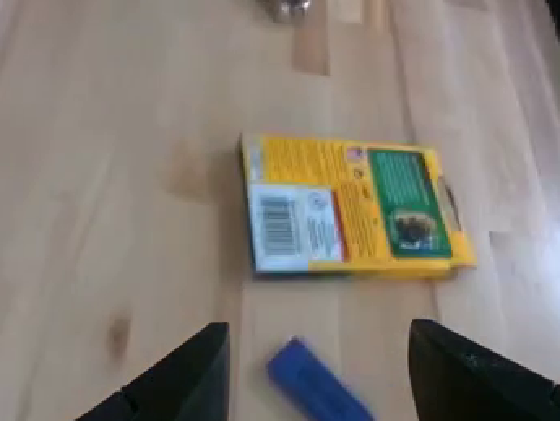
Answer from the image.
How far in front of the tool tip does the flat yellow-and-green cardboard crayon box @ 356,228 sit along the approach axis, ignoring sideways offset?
144 millimetres
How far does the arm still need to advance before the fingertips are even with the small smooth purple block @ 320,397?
85 millimetres
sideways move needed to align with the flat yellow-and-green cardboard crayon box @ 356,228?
right: 25 millimetres
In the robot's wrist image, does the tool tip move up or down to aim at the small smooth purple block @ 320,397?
down
